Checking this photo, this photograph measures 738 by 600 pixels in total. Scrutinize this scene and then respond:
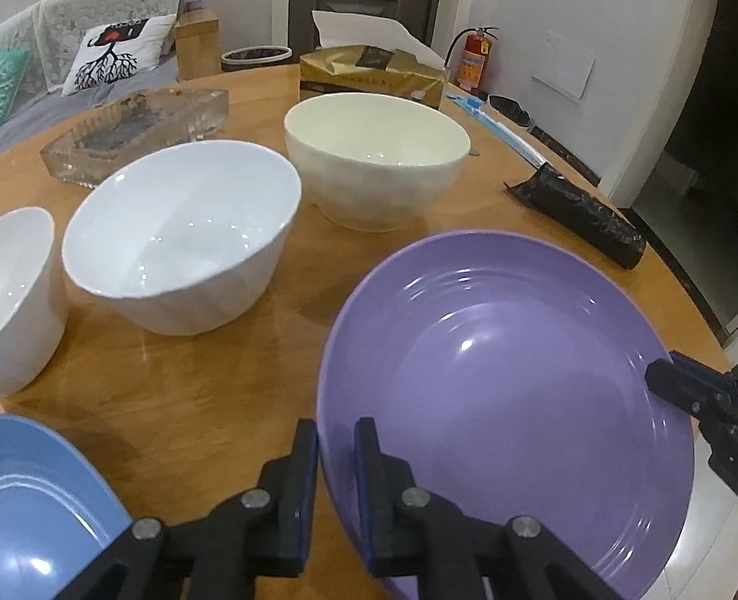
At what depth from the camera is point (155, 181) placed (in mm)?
176

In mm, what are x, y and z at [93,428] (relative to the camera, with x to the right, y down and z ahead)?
(-133, 59, 128)

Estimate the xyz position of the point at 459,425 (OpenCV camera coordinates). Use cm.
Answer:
(4.2, 5.6, 15.3)

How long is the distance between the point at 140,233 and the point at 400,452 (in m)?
0.183

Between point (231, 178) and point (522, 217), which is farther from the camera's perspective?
point (522, 217)

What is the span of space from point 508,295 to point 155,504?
8.13 inches

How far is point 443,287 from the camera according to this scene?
186 millimetres

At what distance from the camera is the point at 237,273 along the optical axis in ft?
0.423

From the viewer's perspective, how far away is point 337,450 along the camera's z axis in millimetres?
112

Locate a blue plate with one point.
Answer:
(9,549)

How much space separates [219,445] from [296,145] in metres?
0.159

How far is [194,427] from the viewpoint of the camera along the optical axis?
0.462 feet

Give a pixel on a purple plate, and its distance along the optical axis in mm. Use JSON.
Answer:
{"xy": [503, 408], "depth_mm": 161}

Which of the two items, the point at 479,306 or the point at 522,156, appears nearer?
the point at 479,306

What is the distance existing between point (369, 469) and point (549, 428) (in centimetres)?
11.5

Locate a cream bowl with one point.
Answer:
(374,155)

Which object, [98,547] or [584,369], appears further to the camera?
[584,369]

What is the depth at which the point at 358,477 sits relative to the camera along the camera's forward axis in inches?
3.48

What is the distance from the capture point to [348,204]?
7.99 inches

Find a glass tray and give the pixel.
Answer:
(132, 131)

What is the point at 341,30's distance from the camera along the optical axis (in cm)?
31.5
